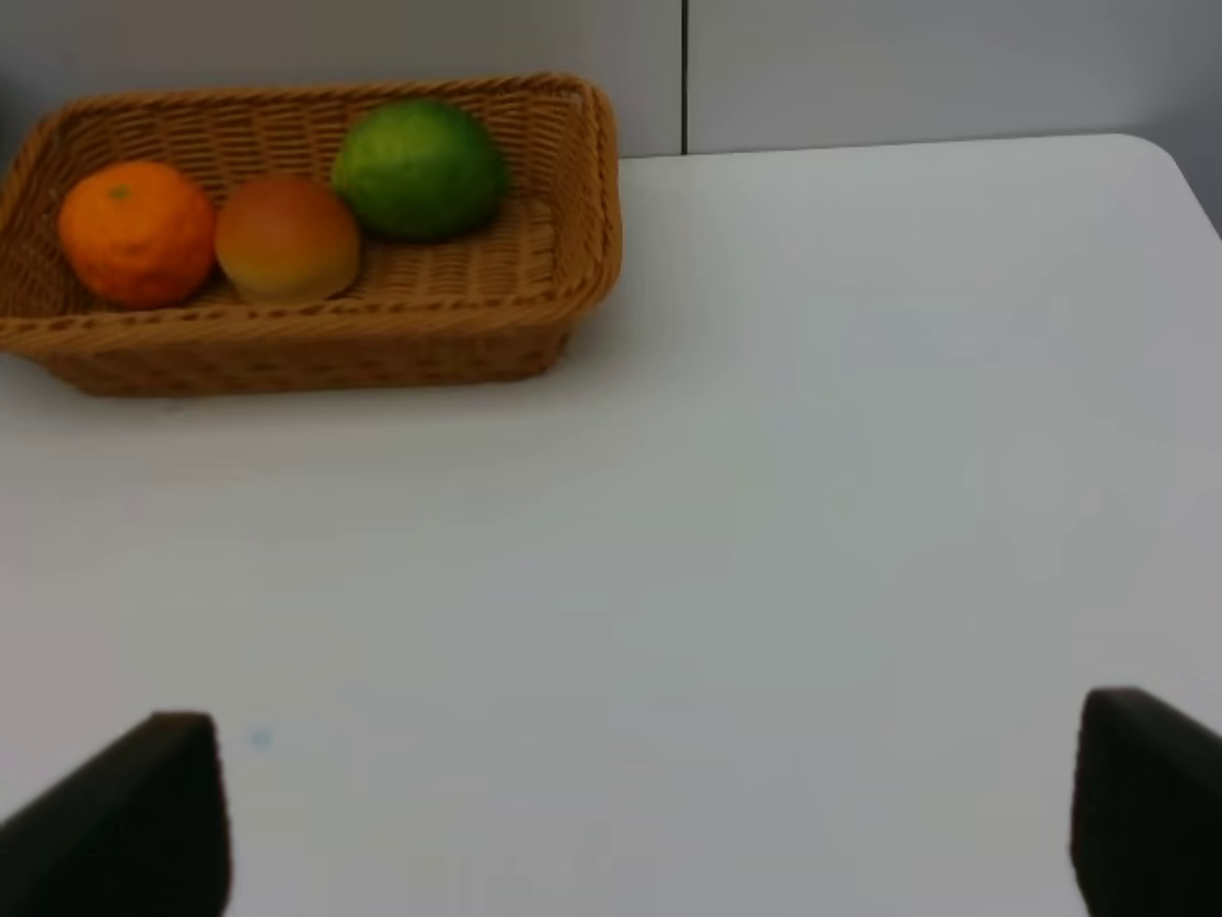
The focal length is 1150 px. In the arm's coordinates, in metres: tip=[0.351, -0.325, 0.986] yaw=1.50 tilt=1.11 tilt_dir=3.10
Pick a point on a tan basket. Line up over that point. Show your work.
Tan basket: at (308, 327)
Going straight down, the gripper lands: below the picture
Error right in the picture ≈ -0.141 m
Error up in the picture ≈ 0.302 m
Picture right, in the arm's axes = (cos(yaw), sin(yaw)) = (cos(1.50), sin(1.50)) = (0.071, 0.997)
Picture up, in the arm's axes = (-sin(yaw), cos(yaw)) = (-0.997, 0.071)
Move = error right * picture right + error up * picture up = -0.141 * (0.071, 0.997) + 0.302 * (-0.997, 0.071) = (-0.311, -0.119) m
New position = tip + move = (0.351, -0.325) + (-0.311, -0.119) = (0.040, -0.444) m
Distance to move = sqrt((-0.311)^2 + (-0.119)^2) = 0.333 m
Lined up before moving (within 0.02 m)? 0.333 >= 0.02, so no
